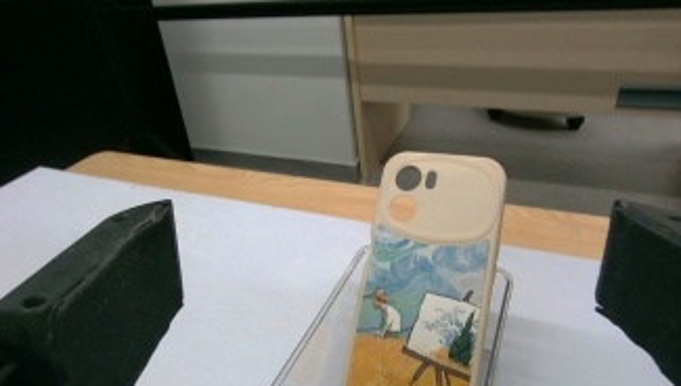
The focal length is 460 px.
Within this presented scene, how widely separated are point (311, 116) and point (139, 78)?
0.610 metres

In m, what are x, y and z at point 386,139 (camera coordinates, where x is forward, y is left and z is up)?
(1.914, -0.195, 0.225)

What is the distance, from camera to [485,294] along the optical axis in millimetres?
265

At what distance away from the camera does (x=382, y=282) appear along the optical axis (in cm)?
29.0

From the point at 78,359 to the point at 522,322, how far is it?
1.071 ft

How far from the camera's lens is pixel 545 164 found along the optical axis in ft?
5.701

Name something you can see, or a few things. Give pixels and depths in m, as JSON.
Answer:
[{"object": "phone case", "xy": [434, 292], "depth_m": 0.276}]

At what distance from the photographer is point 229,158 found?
6.376 feet

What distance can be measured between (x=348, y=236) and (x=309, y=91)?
125.5 centimetres

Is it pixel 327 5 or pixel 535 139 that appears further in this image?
pixel 535 139

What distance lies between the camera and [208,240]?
46.6 cm

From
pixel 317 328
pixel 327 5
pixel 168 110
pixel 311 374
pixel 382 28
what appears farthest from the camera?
pixel 168 110

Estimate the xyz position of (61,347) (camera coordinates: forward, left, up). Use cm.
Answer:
(5.7, 3.5, -1.9)

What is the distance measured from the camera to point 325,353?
32.8 centimetres

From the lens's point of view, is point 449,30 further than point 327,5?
Yes

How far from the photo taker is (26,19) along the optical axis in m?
1.363

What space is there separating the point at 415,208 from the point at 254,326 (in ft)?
0.533

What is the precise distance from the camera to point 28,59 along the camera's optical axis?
54.64 inches
